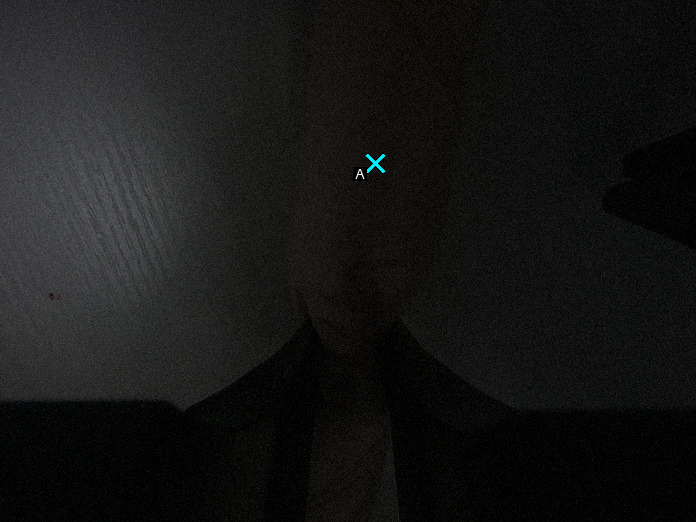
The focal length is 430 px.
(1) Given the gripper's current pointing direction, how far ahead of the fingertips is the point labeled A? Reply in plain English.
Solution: The fingertips would draw level with the point labeled A after a forward move of 11 mm.
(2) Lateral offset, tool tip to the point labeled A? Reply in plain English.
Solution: Taken left-right from the claw, the point labeled A is located 7 mm right.
